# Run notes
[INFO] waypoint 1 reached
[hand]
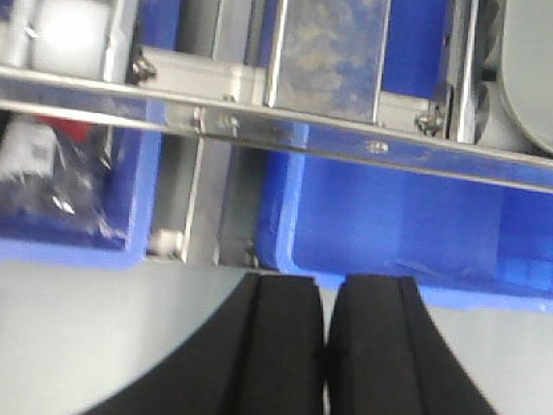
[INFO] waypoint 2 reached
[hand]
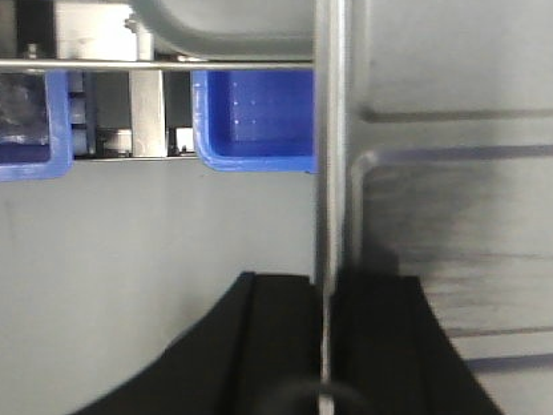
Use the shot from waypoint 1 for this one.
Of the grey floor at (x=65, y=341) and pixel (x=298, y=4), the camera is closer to pixel (x=298, y=4).
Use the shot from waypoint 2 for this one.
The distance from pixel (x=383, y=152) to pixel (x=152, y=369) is 0.06 m.
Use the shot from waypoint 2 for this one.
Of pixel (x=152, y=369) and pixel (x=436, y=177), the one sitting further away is pixel (x=436, y=177).
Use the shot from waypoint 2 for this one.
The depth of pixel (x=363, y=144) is 0.12 m.
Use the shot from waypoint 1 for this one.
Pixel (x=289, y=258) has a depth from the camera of 0.62 m.
